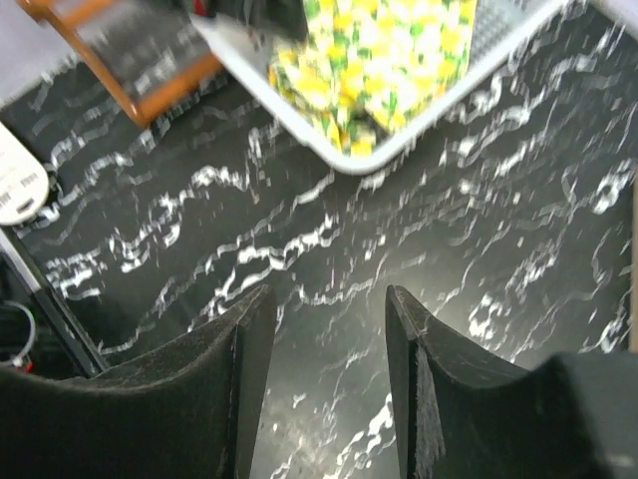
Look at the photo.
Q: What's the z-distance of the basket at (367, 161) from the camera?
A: 37.2 centimeters
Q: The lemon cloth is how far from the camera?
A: 49.7 centimeters
